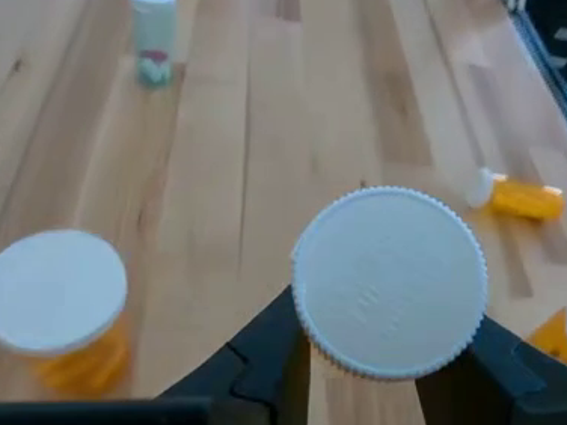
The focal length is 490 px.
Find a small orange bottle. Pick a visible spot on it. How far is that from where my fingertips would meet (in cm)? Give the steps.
Where the fingertips would meet: at (356, 305), depth ≈ 11.0 cm
Small orange bottle: at (522, 199), depth ≈ 32.4 cm
Ahead = object depth - fingertip depth = 32.4 - 11.0 = 21.4 cm
Right of the fingertips ≈ 13.0 cm
Down from the fingertips ≈ -3.3 cm
Distance = sqrt(ahead^2 + right^2 + down^2) = sqrt(21.4^2 + 13.0^2 + (-3.3)^2) = 25.3 cm
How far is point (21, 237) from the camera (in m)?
0.243
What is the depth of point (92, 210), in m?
0.262
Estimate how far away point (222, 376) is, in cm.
6.4
